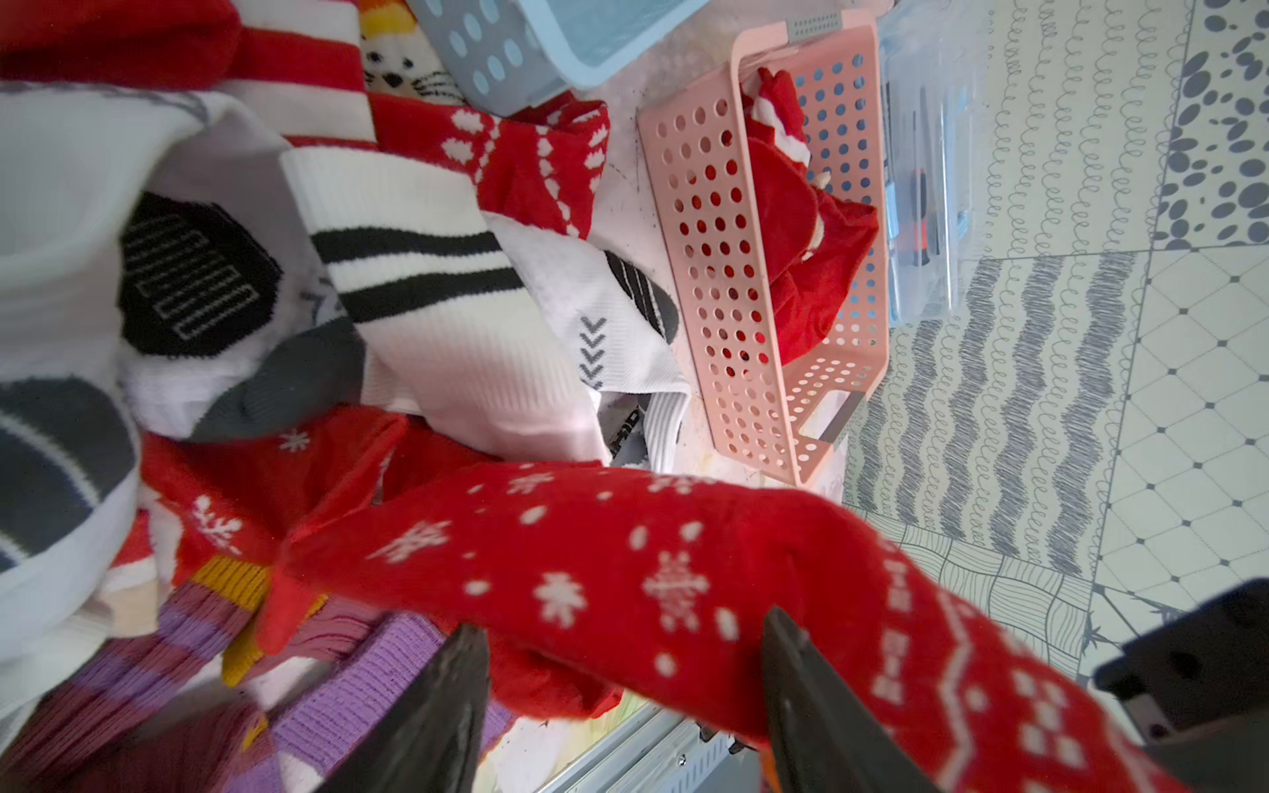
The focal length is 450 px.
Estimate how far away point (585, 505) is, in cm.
11.4
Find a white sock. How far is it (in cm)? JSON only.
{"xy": [438, 304], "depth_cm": 15.5}
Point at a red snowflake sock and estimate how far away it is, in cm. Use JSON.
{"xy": [632, 571], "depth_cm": 10.1}
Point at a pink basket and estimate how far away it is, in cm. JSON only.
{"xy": [760, 394], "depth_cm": 32.7}
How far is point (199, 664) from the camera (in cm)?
17.0
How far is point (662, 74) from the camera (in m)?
0.308
